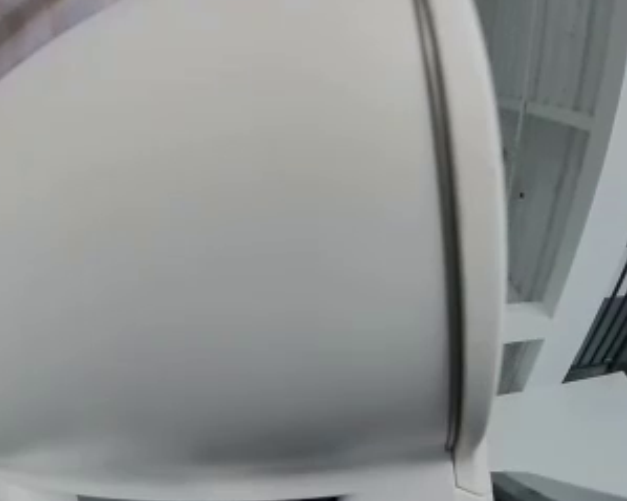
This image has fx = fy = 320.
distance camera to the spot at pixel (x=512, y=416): 7.2 feet
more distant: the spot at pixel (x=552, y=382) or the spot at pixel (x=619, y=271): The spot at pixel (x=552, y=382)
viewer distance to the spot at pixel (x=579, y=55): 5.8 feet
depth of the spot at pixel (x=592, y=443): 5.6 feet
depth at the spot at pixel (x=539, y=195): 8.2 feet
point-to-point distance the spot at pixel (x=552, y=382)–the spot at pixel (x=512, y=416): 2.0 feet
